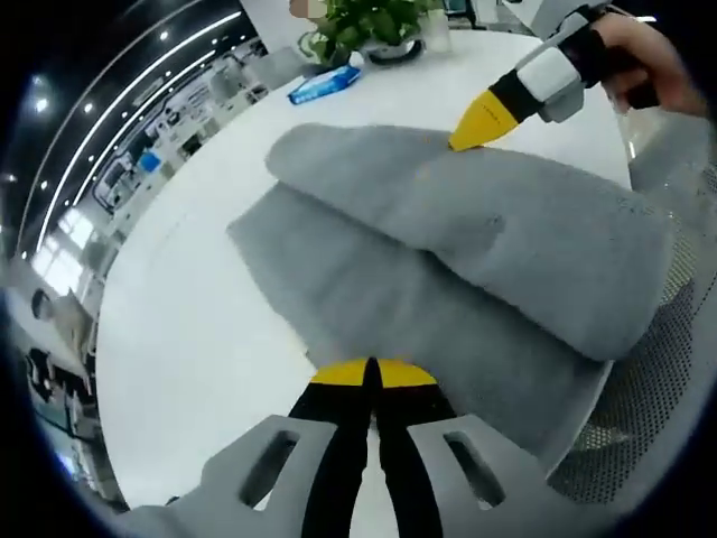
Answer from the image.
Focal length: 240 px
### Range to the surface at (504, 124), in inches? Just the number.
3.9

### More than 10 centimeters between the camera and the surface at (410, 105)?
yes

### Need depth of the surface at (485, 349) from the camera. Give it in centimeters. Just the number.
10.6

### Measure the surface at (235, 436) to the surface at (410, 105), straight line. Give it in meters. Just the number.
0.421

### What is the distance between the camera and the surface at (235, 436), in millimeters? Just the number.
122

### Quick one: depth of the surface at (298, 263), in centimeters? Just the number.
17.2

